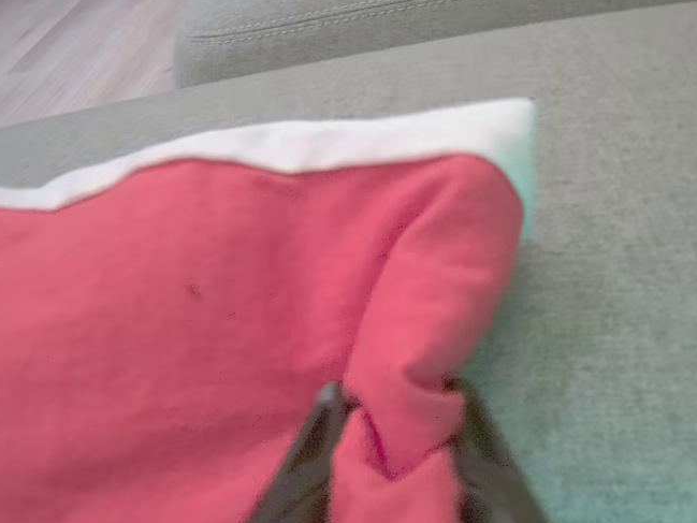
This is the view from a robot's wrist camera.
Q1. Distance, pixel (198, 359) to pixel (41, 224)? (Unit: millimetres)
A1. Somewhere around 56 millimetres.

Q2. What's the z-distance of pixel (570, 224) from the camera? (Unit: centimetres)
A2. Its depth is about 13.1 centimetres.

